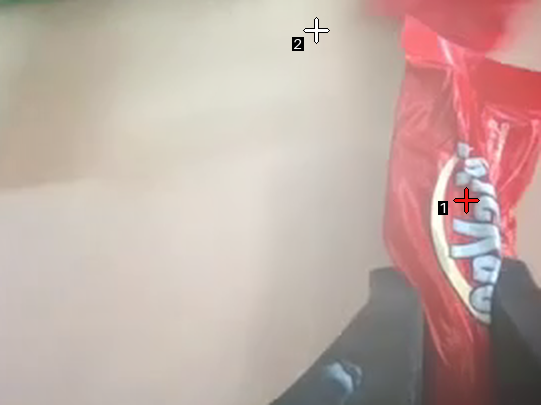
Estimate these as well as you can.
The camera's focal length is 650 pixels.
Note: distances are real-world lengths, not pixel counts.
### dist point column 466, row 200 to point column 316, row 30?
About 7.2cm.

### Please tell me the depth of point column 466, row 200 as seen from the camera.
About 10.0cm.

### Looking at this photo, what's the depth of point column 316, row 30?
About 15.6cm.

